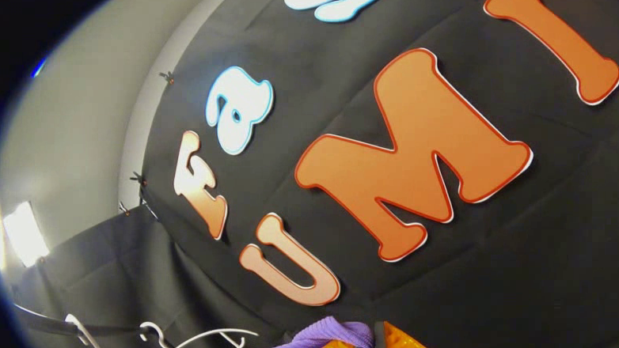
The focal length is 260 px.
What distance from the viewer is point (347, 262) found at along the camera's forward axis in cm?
54.8

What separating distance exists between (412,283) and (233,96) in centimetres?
70.0

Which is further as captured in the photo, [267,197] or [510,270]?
[267,197]

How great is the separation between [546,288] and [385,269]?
395mm

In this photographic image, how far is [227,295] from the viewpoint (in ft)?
2.880

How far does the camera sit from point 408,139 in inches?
16.51

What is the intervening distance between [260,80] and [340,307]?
2.341ft

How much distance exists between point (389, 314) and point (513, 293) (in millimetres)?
329

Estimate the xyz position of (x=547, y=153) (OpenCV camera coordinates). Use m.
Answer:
(0.394, -0.066, 0.291)

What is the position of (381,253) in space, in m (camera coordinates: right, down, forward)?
(0.149, 0.190, 0.493)

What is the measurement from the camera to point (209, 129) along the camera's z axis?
2.338ft

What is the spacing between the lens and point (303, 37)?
50.7 cm

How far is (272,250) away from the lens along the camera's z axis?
2.168 ft

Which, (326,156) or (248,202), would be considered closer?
(326,156)

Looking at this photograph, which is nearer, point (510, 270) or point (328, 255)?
point (510, 270)

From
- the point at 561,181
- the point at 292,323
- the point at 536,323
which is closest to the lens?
the point at 561,181

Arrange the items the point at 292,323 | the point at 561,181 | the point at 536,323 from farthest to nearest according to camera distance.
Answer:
the point at 292,323, the point at 536,323, the point at 561,181

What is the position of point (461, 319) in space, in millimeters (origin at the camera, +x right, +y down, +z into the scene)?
(359, 397, 438)

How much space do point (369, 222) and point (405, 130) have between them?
0.217 metres

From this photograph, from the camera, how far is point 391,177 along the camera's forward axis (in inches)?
17.54

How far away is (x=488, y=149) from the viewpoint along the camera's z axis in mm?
349

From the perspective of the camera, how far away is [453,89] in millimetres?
364

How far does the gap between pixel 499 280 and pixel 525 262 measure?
0.073m
